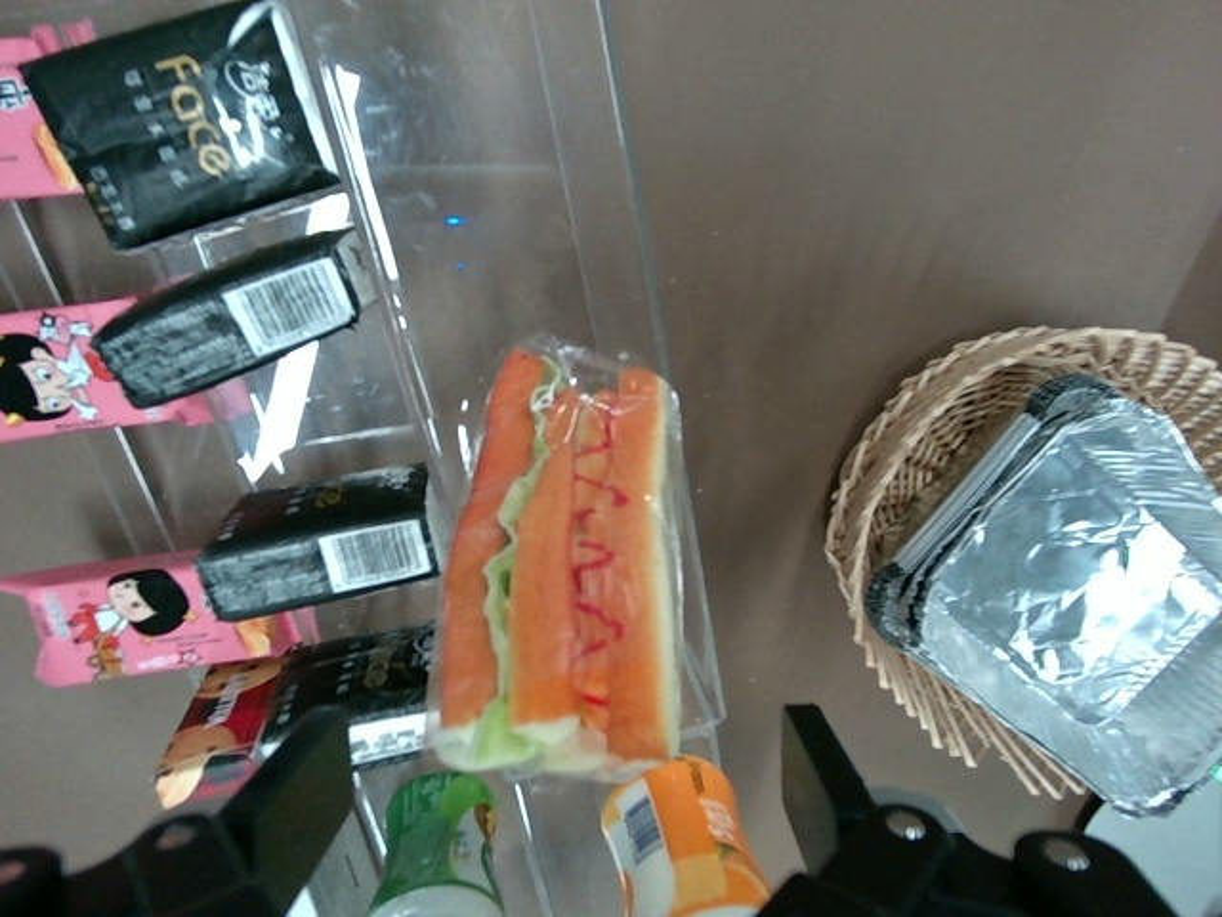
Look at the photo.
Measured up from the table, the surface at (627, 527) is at 21.8 centimeters.
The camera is 36.7 centimeters above the table.
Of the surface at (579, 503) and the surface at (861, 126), the surface at (579, 503) is higher.
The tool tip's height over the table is 23.9 centimeters.
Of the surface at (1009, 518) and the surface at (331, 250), the surface at (1009, 518) is lower.
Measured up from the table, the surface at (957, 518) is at 7.2 centimeters.
